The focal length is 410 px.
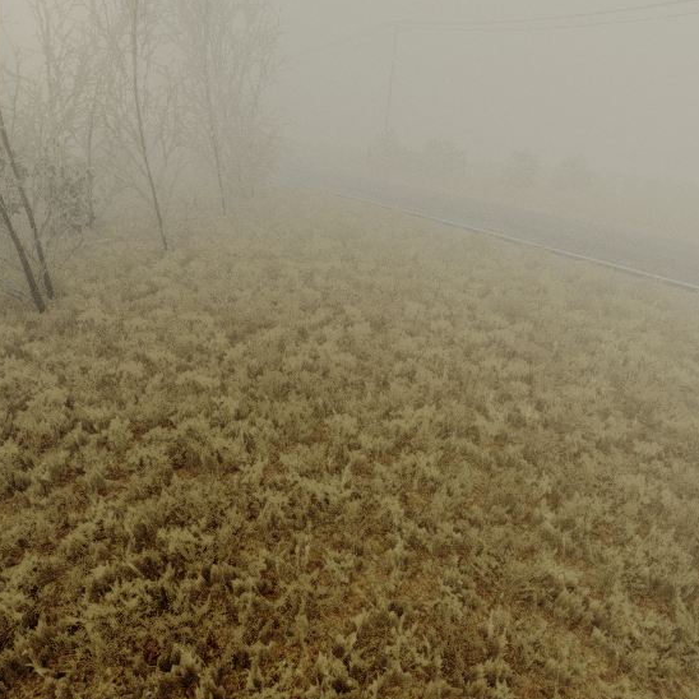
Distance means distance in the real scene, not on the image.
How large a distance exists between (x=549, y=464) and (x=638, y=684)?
2673 millimetres

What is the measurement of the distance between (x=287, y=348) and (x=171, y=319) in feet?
10.2

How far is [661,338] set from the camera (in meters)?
10.3

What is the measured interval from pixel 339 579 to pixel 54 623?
308 cm

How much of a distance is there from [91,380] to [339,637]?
20.9ft

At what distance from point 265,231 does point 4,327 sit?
1106 cm

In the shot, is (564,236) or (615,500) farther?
(564,236)

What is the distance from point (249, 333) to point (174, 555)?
603 centimetres

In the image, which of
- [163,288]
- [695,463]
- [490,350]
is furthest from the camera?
[163,288]

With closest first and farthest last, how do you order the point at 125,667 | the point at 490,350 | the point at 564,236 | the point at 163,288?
the point at 125,667 < the point at 490,350 < the point at 163,288 < the point at 564,236

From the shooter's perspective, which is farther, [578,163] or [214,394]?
[578,163]

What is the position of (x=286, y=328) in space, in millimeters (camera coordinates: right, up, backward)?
(-1598, 545, -10166)

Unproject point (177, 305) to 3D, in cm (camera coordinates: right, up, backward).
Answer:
(-458, 119, -1072)

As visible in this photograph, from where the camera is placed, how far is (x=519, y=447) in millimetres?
6580

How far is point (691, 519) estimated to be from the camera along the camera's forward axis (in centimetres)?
557

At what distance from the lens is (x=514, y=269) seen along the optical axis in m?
14.1

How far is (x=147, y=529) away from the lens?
518cm

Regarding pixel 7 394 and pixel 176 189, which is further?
pixel 176 189

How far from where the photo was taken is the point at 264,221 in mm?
18867

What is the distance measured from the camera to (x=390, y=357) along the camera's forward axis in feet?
27.2

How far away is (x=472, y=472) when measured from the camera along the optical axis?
6.10 metres

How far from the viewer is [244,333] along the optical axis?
10167 millimetres

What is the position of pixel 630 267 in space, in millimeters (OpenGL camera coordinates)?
(10365, 3071, -15267)
